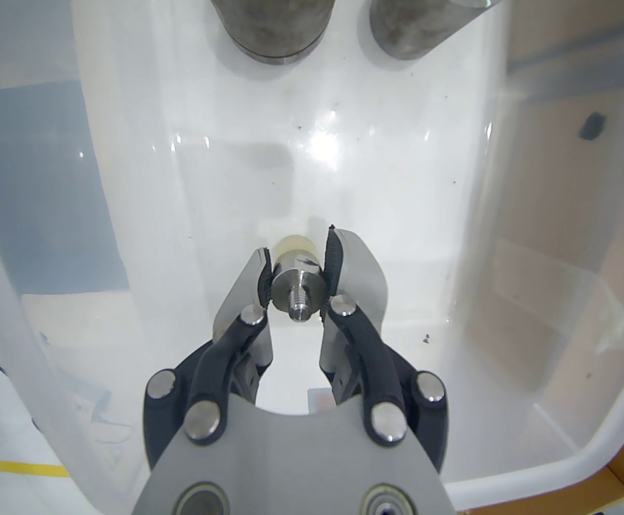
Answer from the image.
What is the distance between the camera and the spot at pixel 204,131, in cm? 12 cm
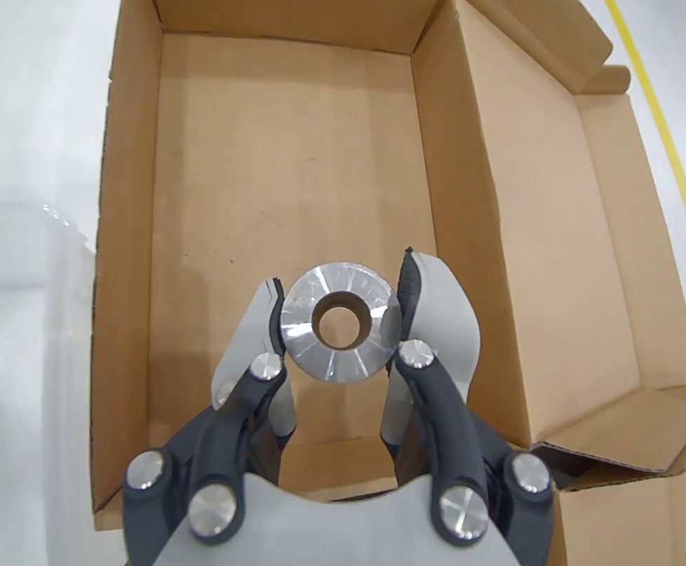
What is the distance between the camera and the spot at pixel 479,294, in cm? 21 cm
